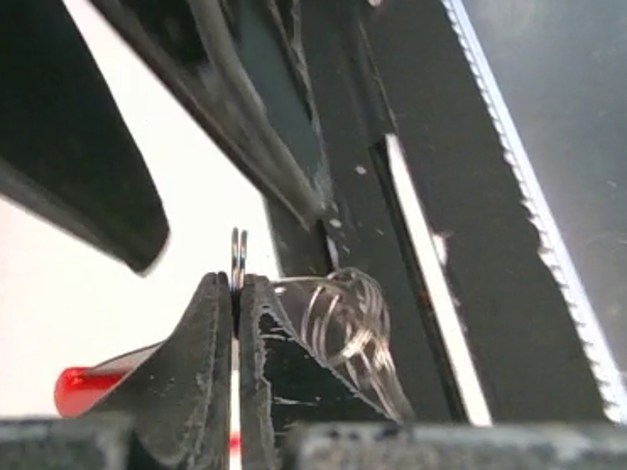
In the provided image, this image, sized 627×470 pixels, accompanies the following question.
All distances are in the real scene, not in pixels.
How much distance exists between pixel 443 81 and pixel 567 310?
16.2 centimetres

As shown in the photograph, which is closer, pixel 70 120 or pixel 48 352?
pixel 70 120

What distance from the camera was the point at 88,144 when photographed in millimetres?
110

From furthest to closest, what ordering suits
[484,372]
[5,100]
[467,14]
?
[467,14], [484,372], [5,100]

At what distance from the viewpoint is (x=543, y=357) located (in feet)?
1.32

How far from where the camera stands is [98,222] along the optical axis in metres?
0.11

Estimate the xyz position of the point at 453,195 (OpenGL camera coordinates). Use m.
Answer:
(0.083, 0.024, -0.445)

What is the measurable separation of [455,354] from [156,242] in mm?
313

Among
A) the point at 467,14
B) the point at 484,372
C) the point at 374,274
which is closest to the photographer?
the point at 484,372

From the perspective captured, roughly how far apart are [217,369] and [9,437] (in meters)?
0.06

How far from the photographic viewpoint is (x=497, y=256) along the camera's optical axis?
0.43 metres

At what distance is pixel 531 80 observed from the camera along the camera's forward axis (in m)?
0.46

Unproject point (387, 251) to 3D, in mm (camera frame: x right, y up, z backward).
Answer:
(43, -9, -440)

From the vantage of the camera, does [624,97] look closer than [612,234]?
No

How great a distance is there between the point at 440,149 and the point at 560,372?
147mm

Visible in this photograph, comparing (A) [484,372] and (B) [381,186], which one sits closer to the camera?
(A) [484,372]

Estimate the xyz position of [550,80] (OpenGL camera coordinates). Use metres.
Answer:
(0.145, 0.096, -0.461)

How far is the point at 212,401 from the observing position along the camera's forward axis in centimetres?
8.5

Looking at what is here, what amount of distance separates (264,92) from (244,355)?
0.04 m

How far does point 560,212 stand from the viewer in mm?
430

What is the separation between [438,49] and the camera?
48.3 cm

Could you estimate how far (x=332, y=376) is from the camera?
9.4 cm

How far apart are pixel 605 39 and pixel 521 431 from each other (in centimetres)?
48.0
